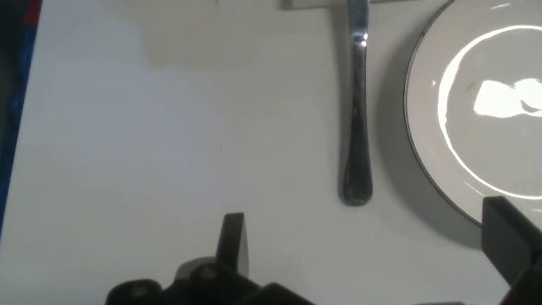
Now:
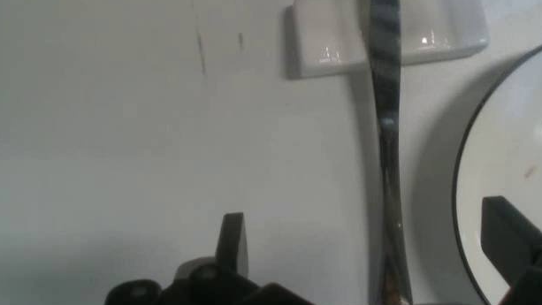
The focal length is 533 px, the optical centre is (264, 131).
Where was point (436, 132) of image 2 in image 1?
[398, 55]
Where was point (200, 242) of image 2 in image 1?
[205, 133]
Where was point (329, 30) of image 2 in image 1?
out of view
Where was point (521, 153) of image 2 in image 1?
[463, 71]
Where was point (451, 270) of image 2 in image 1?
[405, 164]
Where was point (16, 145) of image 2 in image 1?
[65, 51]
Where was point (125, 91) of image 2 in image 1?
[152, 13]
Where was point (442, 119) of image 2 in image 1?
[403, 46]
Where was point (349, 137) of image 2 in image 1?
[329, 56]
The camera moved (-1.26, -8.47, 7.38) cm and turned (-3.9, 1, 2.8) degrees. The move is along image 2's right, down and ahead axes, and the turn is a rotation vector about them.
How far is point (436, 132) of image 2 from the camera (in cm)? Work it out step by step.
In image 1: (398, 55)
Lens distortion: small
With the camera's turn undone = (398, 55) rotated by (3.9, -1, -2.8) degrees = (385, 12)
Parallax in y = 12 − 132 = -120 px
Pixels from centre = 12 − 131 = -119 px
Depth = (focal length × move down − pixels from centre × move ahead) ÷ parallax = (533 × (-8.47) − (-119) × 7.38) ÷ (-120) = (-4514.51 − (-878.22)) ÷ (-120) = -3636.29 ÷ (-120) = 30.3 cm
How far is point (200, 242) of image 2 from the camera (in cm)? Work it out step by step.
In image 1: (205, 133)
Lens distortion: small
With the camera's turn undone = (205, 133) rotated by (3.9, -1, -2.8) degrees = (195, 100)
Parallax in y = 100 − 242 = -142 px
Pixels from centre = 100 − 131 = -31 px
Depth = (focal length × move down − pixels from centre × move ahead) ÷ parallax = (533 × (-8.47) − (-31) × 7.38) ÷ (-142) = (-4514.51 − (-228.78)) ÷ (-142) = -4285.73 ÷ (-142) = 30.2 cm
